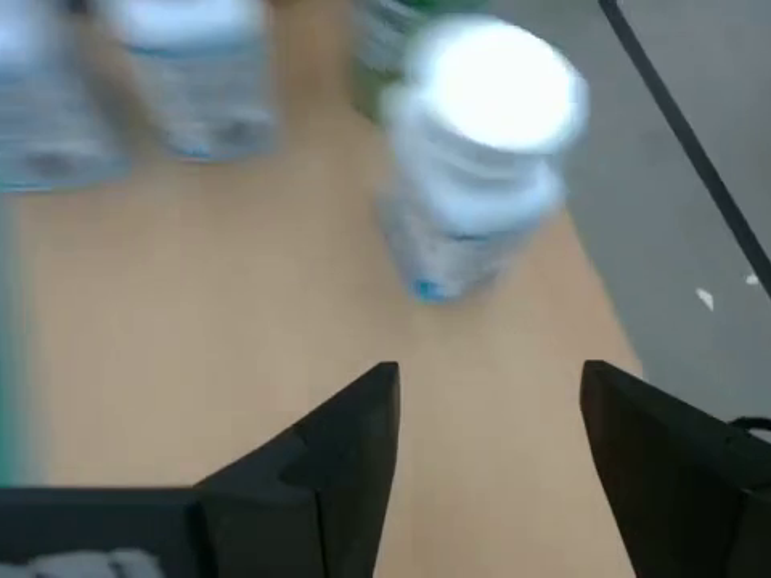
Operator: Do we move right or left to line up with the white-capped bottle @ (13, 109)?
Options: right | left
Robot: left
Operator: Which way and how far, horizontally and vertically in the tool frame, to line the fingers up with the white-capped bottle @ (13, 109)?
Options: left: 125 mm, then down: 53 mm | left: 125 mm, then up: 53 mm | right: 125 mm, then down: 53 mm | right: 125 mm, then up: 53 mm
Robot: left: 125 mm, then up: 53 mm
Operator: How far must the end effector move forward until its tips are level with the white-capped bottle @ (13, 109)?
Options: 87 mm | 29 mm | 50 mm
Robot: 50 mm
